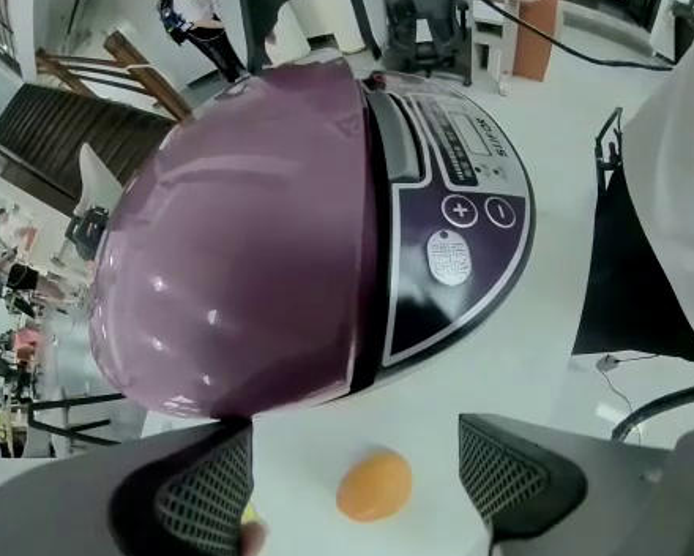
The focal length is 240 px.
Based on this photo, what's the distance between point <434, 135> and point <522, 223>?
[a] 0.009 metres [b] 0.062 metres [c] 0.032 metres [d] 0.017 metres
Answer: b
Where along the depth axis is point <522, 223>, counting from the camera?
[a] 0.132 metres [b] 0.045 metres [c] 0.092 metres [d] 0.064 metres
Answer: c
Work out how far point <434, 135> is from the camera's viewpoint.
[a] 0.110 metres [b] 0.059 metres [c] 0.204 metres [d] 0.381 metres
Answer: a
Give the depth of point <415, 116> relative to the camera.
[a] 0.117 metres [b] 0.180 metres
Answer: a
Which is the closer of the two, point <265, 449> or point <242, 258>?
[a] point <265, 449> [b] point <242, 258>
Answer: b
